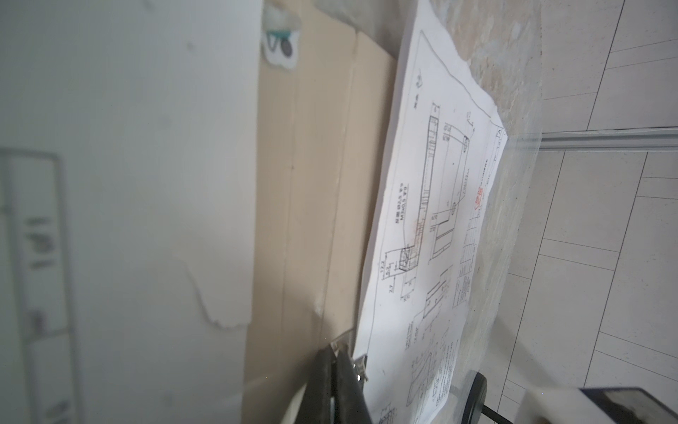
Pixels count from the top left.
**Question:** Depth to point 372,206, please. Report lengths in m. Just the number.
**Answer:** 0.100

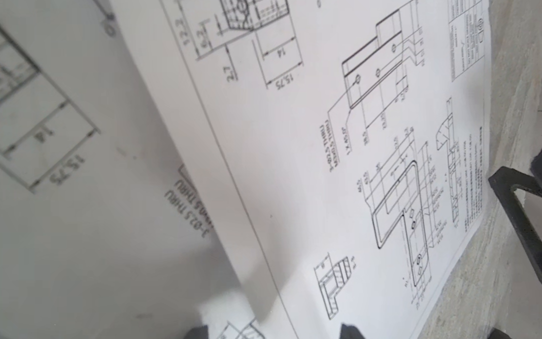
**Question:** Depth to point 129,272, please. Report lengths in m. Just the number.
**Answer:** 0.080

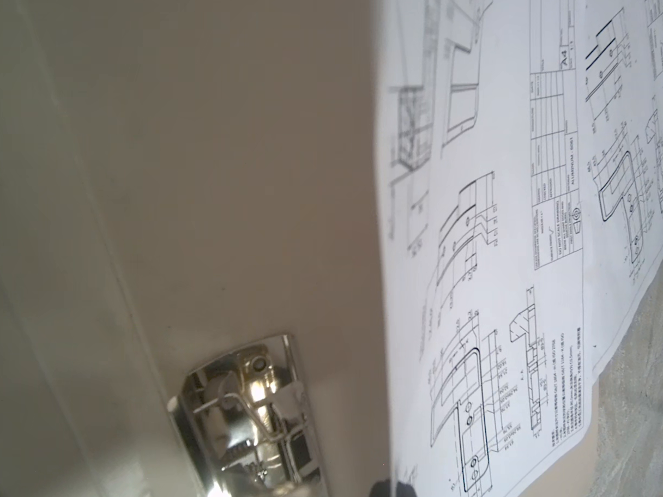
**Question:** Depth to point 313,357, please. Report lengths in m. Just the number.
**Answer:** 0.119

